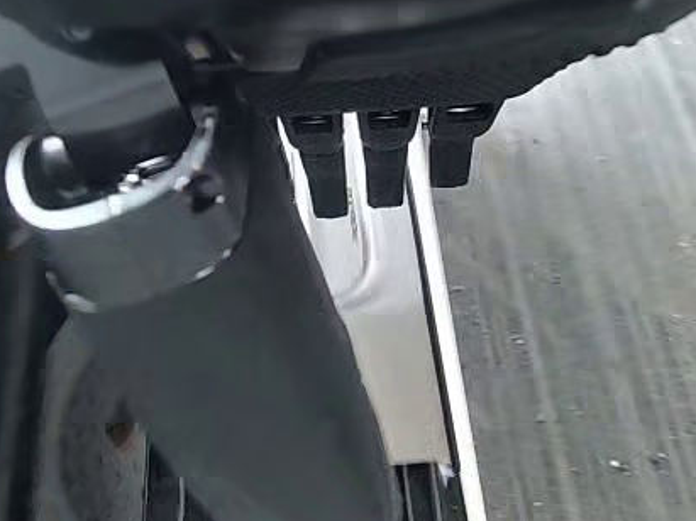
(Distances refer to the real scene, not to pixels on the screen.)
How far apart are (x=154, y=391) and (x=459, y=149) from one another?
9.5 centimetres

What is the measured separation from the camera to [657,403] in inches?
20.37

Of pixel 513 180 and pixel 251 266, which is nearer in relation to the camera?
pixel 251 266

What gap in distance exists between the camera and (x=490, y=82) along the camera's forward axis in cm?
6.5

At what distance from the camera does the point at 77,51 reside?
49 mm

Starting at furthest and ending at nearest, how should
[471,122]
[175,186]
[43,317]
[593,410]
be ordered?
[593,410]
[43,317]
[471,122]
[175,186]

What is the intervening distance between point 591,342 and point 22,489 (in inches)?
21.66

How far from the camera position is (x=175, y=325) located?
0.194 feet

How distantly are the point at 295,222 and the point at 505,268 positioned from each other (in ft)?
1.94

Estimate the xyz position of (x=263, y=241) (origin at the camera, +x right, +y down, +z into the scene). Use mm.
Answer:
(-10, -2, 61)

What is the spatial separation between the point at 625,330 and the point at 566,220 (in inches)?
5.35

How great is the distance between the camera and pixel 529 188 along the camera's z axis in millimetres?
636

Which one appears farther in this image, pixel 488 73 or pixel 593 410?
pixel 593 410

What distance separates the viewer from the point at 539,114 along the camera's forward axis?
653 millimetres

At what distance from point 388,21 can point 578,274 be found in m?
0.59

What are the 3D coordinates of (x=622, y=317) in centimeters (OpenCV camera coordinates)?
(28.6, 5.8, 55.1)

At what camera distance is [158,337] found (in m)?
0.06

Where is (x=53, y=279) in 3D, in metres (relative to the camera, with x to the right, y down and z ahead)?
(-0.033, 0.002, 0.055)

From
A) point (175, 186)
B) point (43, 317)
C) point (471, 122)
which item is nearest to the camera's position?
point (175, 186)

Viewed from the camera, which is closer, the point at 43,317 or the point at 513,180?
the point at 43,317

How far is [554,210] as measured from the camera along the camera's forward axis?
613 mm

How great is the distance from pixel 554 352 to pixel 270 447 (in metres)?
0.56

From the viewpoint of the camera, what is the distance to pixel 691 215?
0.54m
